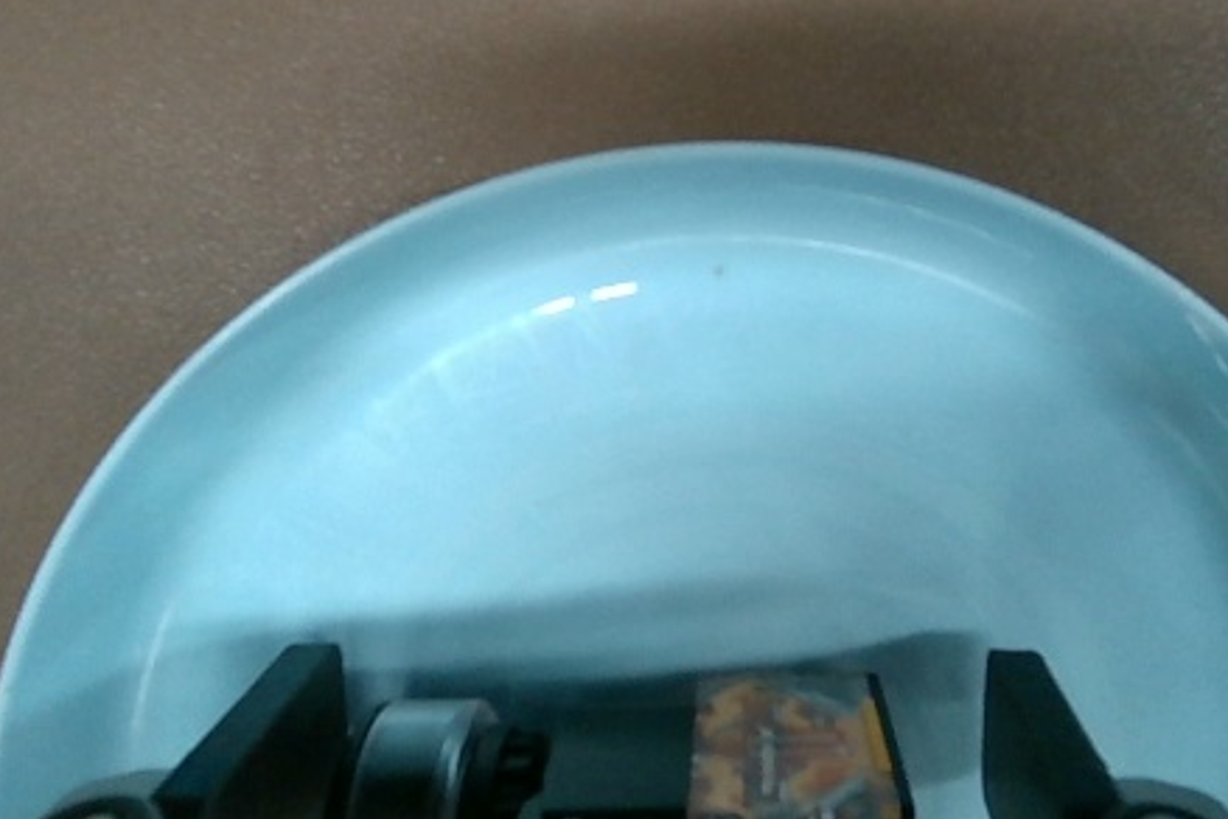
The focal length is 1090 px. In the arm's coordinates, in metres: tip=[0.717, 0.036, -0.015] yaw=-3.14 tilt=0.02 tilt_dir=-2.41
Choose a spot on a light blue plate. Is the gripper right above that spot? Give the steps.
Light blue plate: at (752, 343)
Going straight down, the gripper lands at: (664, 709)
Gap right in the image: about 0.014 m
Gap up in the image: about 0.058 m
Image right, in the arm's axes = (cos(yaw), sin(yaw)) = (cos(-3.14), sin(-3.14)) = (-1.000, -0.002)
Image up, in the arm's axes = (-sin(yaw), cos(yaw)) = (0.002, -1.000)
Move = gap right * image right + gap up * image up = 0.014 * (-1.000, -0.002) + 0.058 * (0.002, -1.000) = (-0.014, -0.058) m
New position = tip + move = (0.717, 0.036) + (-0.014, -0.058) = (0.703, -0.022) m
Distance to move = sqrt((-0.014)^2 + (-0.058)^2) = 0.060 m
Lined up (within 0.02 m)? 0.060 >= 0.02, so no
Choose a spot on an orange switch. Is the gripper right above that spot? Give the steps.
Orange switch: at (794, 764)
Going straight down, the gripper lands at: (664, 709)
Gap right in the image: about 0.017 m
Gap up in the image: about 0.010 m (measured in the arm's xy plane; from this camera angle, the point appears below the landing spot)
Image right, in the arm's axes = (cos(yaw), sin(yaw)) = (cos(-3.14), sin(-3.14)) = (-1.000, -0.002)
Image up, in the arm's axes = (-sin(yaw), cos(yaw)) = (0.002, -1.000)
Move = gap right * image right + gap up * image up = 0.017 * (-1.000, -0.002) + 0.010 * (0.002, -1.000) = (-0.017, -0.010) m
New position = tip + move = (0.717, 0.036) + (-0.017, -0.010) = (0.700, 0.026) m
Distance to move = sqrt((-0.017)^2 + (-0.010)^2) = 0.01972 m
Lined up (within 0.02 m)? 0.01972 < 0.02, so yes
